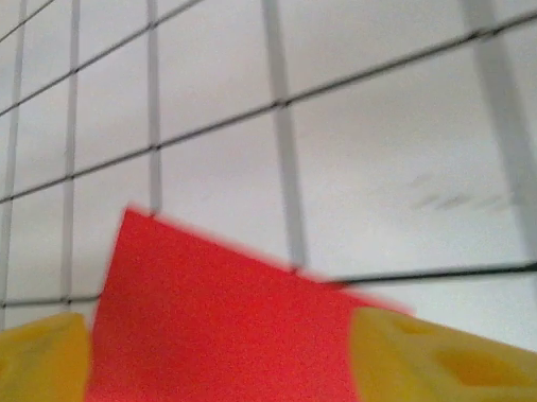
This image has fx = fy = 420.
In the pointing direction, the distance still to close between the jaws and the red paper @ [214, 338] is 4 inches.
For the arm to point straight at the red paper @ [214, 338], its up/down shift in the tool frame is 4 inches down.
